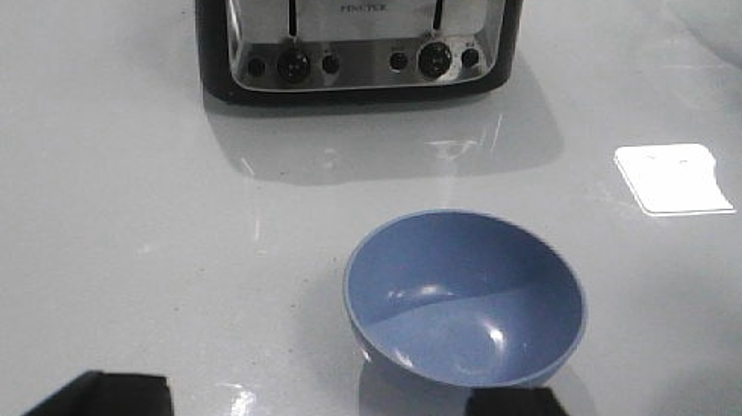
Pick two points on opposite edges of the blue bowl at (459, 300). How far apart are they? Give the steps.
True size ≈ 13.3 cm
Edge pixels: (346, 298), (583, 298)
Apparent size = 583 - 346 = 237 px
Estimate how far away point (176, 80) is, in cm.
66.7
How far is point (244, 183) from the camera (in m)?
0.57
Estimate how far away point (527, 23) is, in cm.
74.6
